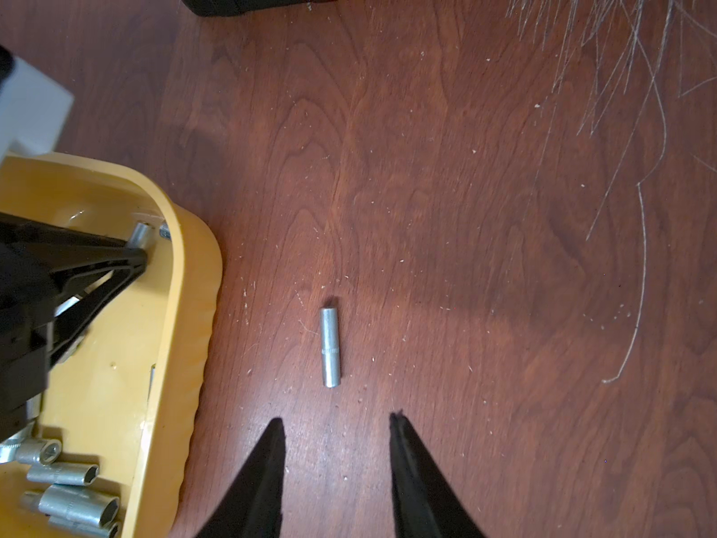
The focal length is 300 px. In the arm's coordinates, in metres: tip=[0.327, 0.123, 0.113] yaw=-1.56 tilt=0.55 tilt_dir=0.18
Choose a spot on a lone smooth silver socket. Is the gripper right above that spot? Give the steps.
Lone smooth silver socket: pixel (330, 348)
Going straight down, the gripper lands at: (362, 362)
Gap right in the image ≈ -0.020 m
Gap up in the image ≈ 0.010 m
Image right, in the arm's axes = (cos(yaw), sin(yaw)) = (cos(-1.56), sin(-1.56)) = (0.011, -1.000)
Image up, in the arm's axes = (-sin(yaw), cos(yaw)) = (1.000, 0.011)
Move = gap right * image right + gap up * image up = -0.020 * (0.011, -1.000) + 0.010 * (1.000, 0.011) = (0.010, 0.020) m
New position = tip + move = (0.327, 0.123) + (0.010, 0.020) = (0.337, 0.143) m
Distance to move = sqrt(0.010^2 + 0.020^2) = 0.022 m
Lined up (within 0.02 m)? 0.022 >= 0.02, so no
